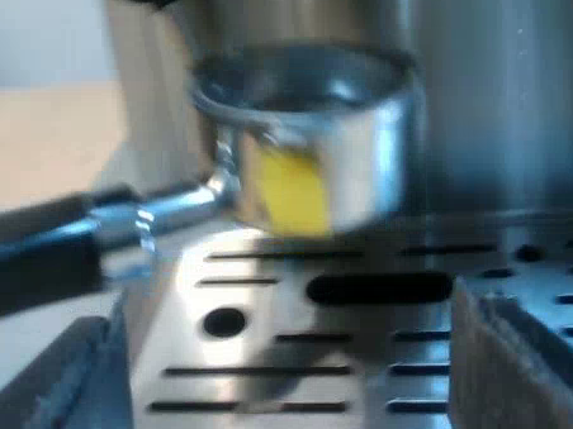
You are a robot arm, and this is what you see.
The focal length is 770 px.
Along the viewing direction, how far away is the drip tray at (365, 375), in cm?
Approximately 26.2 centimeters.

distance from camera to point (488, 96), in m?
Approximately 0.299 meters.

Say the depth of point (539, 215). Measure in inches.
Approximately 12.7 inches.

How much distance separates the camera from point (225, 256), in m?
Approximately 0.339 meters.

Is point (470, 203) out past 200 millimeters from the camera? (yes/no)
Yes.

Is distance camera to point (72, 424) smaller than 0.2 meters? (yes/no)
Yes.

